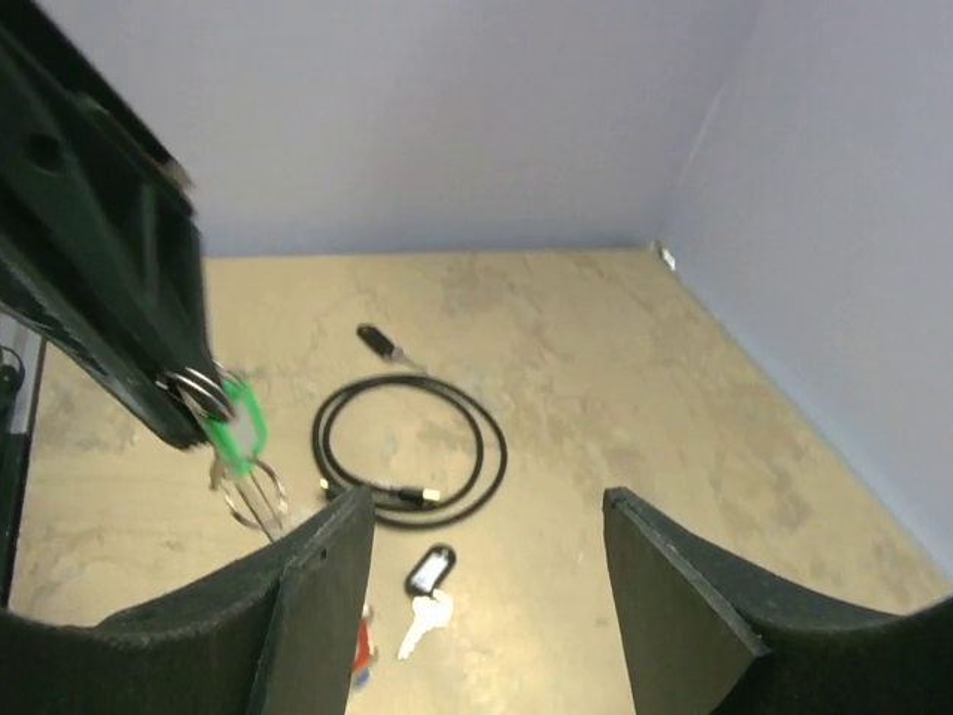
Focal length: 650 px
**Question:** Estimate the straight-line distance from the gripper tips to the plain silvery key @ x=435, y=607.
[a] 0.071 m
[b] 0.335 m
[c] 0.154 m
**Answer:** b

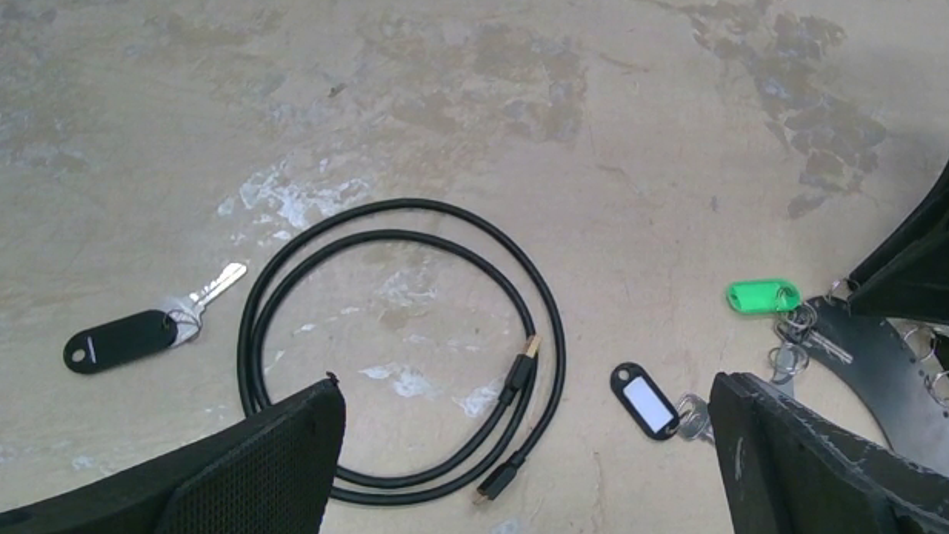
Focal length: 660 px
**Question:** Estimate the straight-line distance from the gripper tips to the green key @ x=760, y=296.
[a] 0.283 m
[b] 0.145 m
[c] 0.074 m
[d] 0.038 m
**Answer:** a

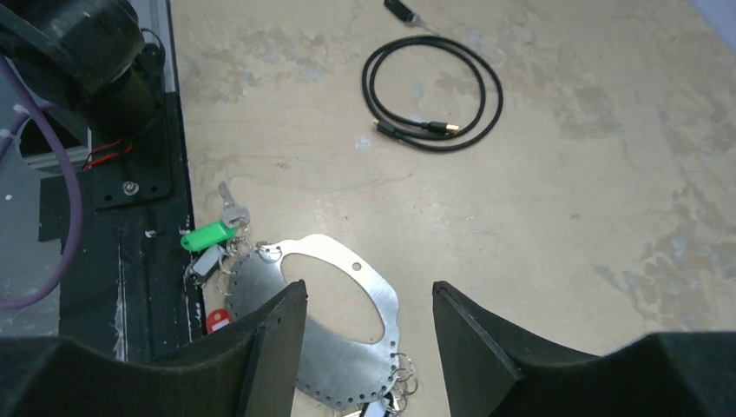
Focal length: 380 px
**Question:** Estimate the straight-line distance from the gripper tips to the green key @ x=215, y=232.
[a] 0.242 m
[b] 0.389 m
**Answer:** a

